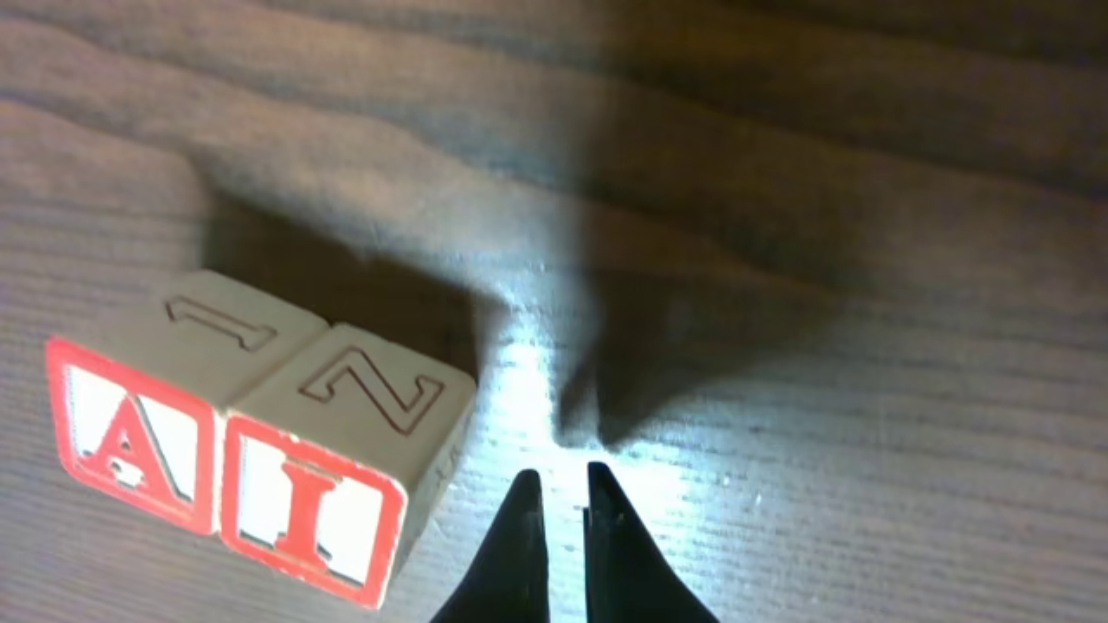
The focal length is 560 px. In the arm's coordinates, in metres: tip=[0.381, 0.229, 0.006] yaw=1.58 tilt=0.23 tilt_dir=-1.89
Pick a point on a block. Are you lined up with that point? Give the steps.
Block: pixel (132, 431)
Where the gripper would land: (564, 465)
Gap right in the picture: about -0.063 m
Gap up in the picture: about 0.018 m
Picture right, in the arm's axes = (cos(yaw), sin(yaw)) = (cos(1.58), sin(1.58)) = (-0.009, 1.000)
Picture up, in the arm's axes = (-sin(yaw), cos(yaw)) = (-1.000, -0.009)
Move = gap right * picture right + gap up * picture up = -0.063 * (-0.009, 1.000) + 0.018 * (-1.000, -0.009) = (-0.017, -0.063) m
New position = tip + move = (0.381, 0.229) + (-0.017, -0.063) = (0.364, 0.166) m
Distance to move = sqrt((-0.017)^2 + (-0.063)^2) = 0.065 m
Lined up (within 0.02 m)? 0.065 >= 0.02, so no
